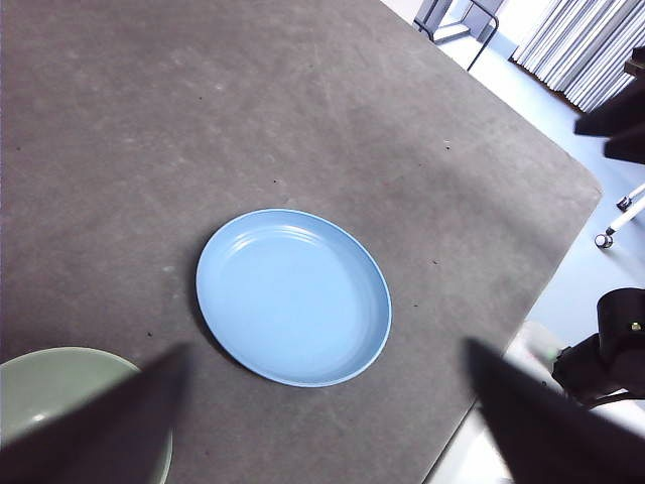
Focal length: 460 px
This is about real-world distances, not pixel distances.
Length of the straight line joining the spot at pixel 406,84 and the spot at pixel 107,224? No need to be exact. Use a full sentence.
The spot at pixel 406,84 and the spot at pixel 107,224 sit about 604 mm from each other.
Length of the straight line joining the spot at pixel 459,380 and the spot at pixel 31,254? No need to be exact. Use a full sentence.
The spot at pixel 459,380 and the spot at pixel 31,254 sit about 429 mm from each other.
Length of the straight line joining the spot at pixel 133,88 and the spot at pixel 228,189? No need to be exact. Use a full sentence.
The spot at pixel 133,88 and the spot at pixel 228,189 sit about 186 mm from each other.
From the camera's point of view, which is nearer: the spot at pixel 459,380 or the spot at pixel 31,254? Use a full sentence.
Of the spot at pixel 459,380 and the spot at pixel 31,254, the lower depth value goes to the spot at pixel 31,254.
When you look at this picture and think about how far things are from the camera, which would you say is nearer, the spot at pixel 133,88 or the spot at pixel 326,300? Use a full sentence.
Checking the spot at pixel 133,88 against the spot at pixel 326,300, the one with less depth is the spot at pixel 326,300.
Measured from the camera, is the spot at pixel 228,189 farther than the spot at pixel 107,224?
yes
